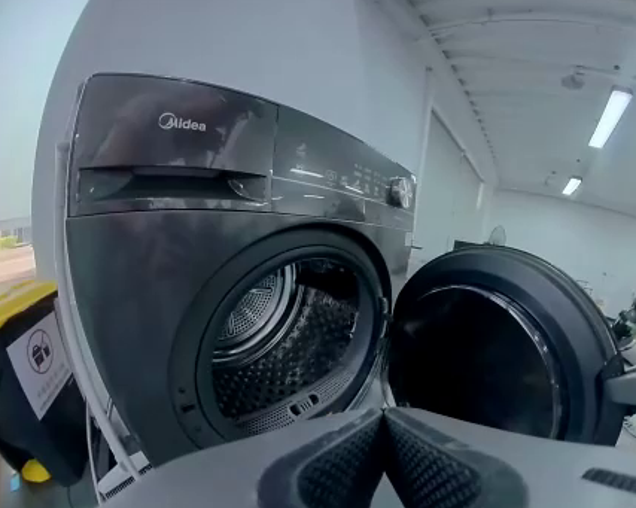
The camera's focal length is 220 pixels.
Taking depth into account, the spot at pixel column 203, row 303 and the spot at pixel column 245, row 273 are 6.1 cm apart.
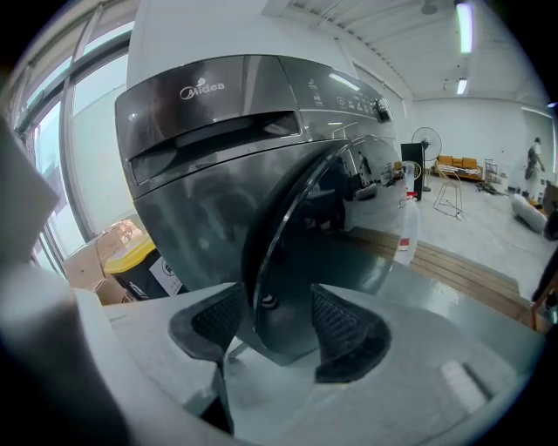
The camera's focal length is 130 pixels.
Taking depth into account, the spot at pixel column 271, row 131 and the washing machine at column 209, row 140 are 7.3 cm apart.
